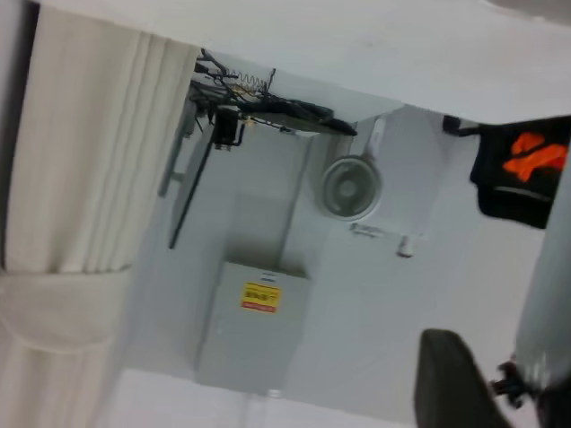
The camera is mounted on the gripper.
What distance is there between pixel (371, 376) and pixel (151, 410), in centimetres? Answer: My estimate is 104.5 cm.
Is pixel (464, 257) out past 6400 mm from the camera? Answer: no
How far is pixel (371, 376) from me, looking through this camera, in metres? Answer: Around 2.629 m.
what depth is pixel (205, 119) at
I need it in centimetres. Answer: The depth is 189.0 cm.
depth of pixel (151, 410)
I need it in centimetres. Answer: Depth: 253.6 cm.
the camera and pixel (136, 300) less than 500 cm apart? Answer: yes
